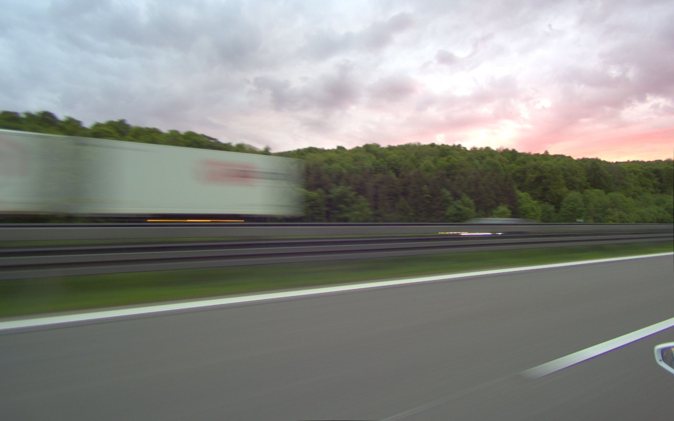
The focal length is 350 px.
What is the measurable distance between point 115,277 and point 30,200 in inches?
324

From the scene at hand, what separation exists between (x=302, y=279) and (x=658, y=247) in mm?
18654

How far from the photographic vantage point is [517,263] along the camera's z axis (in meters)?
10.7

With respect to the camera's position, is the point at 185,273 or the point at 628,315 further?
the point at 185,273

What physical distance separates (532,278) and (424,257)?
8.99ft

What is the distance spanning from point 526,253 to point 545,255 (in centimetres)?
139

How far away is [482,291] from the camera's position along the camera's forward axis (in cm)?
678

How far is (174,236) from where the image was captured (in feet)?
20.3

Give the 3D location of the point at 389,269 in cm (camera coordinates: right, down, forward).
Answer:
(120, 131, 827)

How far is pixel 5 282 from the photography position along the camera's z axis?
4980mm

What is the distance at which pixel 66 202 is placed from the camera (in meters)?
12.0

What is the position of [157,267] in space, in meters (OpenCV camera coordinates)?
(-3.07, 0.89, 5.83)

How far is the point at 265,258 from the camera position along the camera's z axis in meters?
6.84

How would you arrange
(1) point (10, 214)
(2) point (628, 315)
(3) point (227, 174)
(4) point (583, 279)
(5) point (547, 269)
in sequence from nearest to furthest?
(2) point (628, 315) < (4) point (583, 279) < (5) point (547, 269) < (1) point (10, 214) < (3) point (227, 174)

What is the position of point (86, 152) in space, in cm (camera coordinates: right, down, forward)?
(-895, -205, 1220)

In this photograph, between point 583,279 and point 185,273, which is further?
point 583,279

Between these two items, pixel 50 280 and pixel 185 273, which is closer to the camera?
pixel 50 280

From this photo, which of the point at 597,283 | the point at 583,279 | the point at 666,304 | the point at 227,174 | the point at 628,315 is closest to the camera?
the point at 628,315

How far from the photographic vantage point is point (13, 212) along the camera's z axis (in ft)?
37.1

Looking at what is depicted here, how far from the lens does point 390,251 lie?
8506 millimetres

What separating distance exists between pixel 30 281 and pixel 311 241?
5773 millimetres

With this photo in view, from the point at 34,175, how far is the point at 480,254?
14.9 metres

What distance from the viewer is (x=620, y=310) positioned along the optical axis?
5593 millimetres
